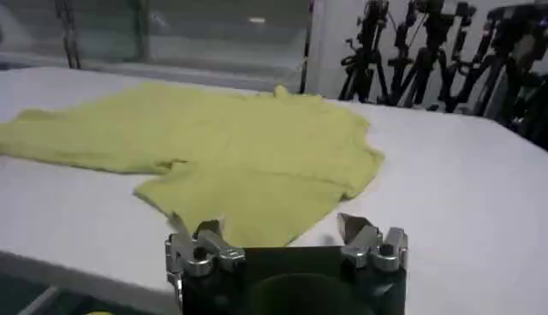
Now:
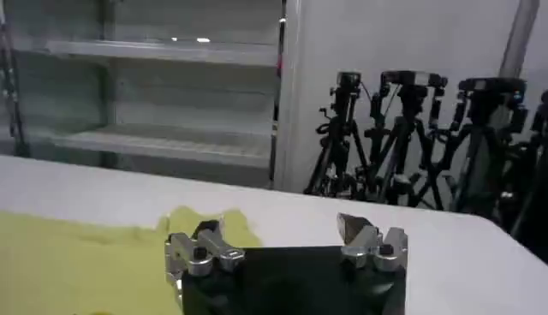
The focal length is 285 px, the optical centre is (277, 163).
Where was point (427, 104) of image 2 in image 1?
[452, 35]
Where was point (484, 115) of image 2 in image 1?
[508, 44]
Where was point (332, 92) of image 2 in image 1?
[359, 22]
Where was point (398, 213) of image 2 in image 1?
[415, 114]
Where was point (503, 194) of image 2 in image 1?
[514, 120]
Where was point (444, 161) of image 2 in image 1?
[463, 94]
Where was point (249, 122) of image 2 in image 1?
[277, 55]
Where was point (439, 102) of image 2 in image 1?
[464, 33]
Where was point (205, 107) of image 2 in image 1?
[235, 40]
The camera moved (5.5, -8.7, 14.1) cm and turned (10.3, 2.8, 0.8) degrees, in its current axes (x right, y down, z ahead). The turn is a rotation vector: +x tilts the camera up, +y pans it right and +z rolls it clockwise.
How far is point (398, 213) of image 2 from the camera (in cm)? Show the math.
Match in image 1: (415, 114)
Lens distortion: small
Without the rotation = (415, 114) rotated by (-10.3, -2.8, -0.8) degrees = (396, 164)
Disparity in y = 164 - 213 = -49 px
Pixels from centre = 164 - 163 = 1 px
Depth = (focal length × move down - pixels from centre × move ahead) / disparity = (285 × (-8.7) - 1 × 14.1) / (-49) = (-2479.5 - 14.1) / (-49) = -2493.6 / (-49) = 50.9 cm
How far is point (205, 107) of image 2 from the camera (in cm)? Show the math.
Match in image 1: (235, 40)
Lens distortion: small
Without the rotation = (235, 40) rotated by (-10.3, -2.8, -0.8) degrees = (222, 97)
Disparity in x = 222 - 205 = 17 px
Pixels from centre = 222 - 277 = -55 px
Depth = (focal length × move right - pixels from centre × move ahead) / disparity = (285 × 5.5 - (-55) × 14.1) / 17 = (1567.5 - (-775.5)) / 17 = 2343 / 17 = 137.8 cm
